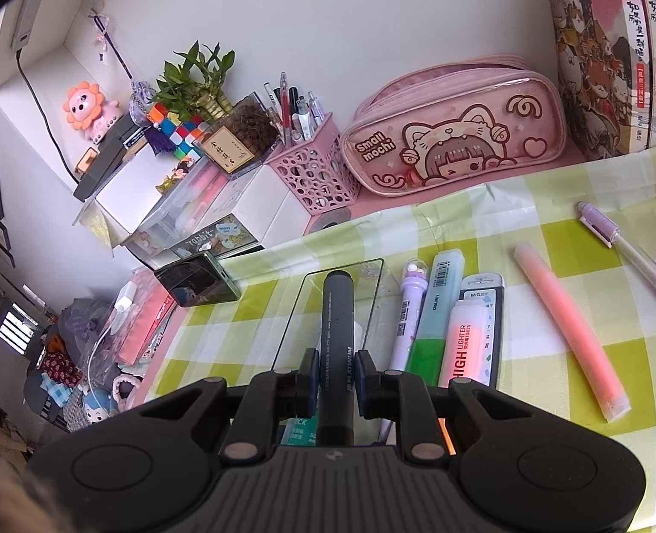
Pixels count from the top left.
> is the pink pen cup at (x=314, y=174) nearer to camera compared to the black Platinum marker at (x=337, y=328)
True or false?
False
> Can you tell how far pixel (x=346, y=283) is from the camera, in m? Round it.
0.17 m from the camera.
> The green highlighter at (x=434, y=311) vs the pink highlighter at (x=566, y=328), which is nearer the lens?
Should be the pink highlighter.
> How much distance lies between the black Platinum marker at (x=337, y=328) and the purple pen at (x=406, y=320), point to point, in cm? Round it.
I get 8 cm.
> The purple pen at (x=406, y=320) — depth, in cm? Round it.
About 21 cm from the camera.
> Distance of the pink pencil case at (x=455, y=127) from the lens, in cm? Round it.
It's 24 cm away.
